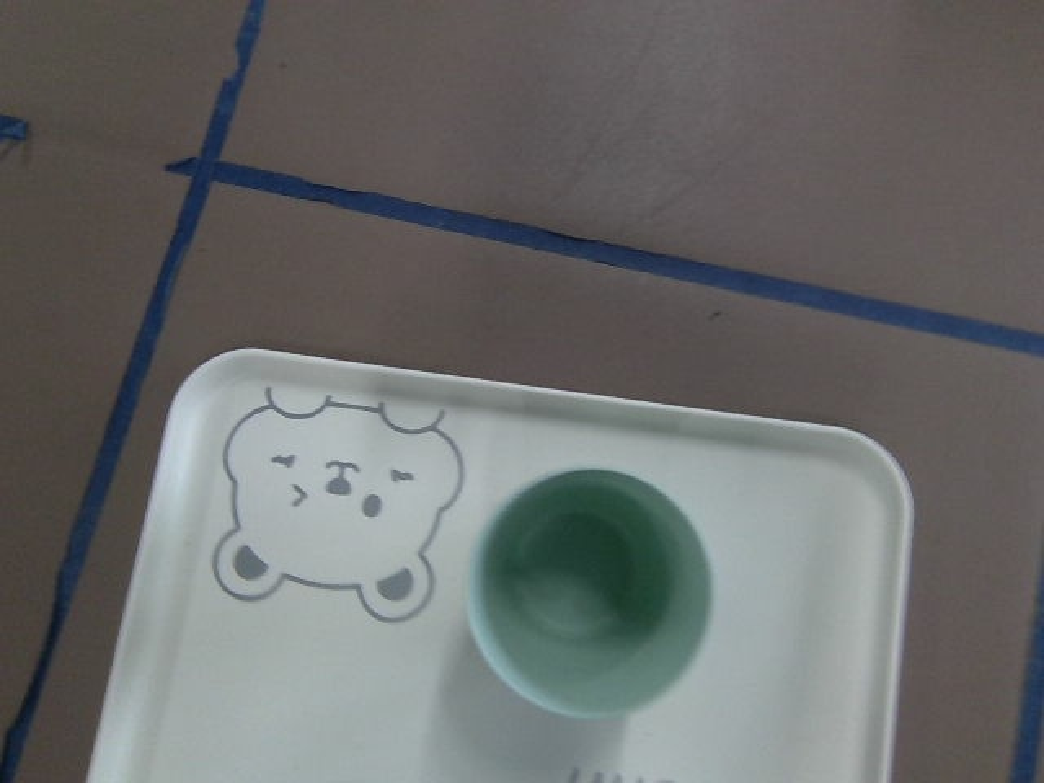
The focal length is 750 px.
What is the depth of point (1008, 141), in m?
0.340
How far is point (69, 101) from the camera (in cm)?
35.1
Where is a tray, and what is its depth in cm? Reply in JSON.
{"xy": [296, 645], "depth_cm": 30.9}
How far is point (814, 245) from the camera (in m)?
0.334
